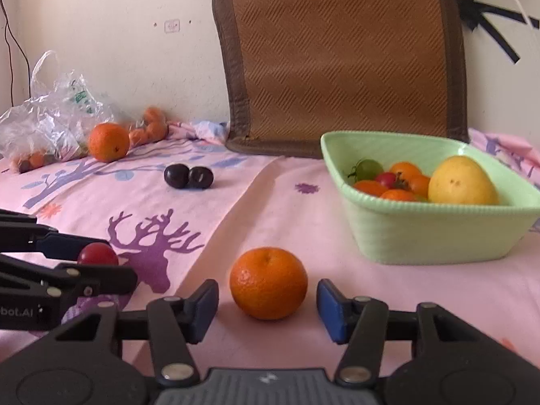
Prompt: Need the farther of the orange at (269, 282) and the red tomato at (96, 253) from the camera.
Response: red tomato

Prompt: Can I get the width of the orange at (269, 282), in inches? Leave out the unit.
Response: 1.6

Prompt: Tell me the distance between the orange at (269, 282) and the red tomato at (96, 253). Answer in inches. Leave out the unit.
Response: 4.4

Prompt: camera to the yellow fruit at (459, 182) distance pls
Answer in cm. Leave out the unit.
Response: 17.5

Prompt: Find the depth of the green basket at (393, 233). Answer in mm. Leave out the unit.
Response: 164

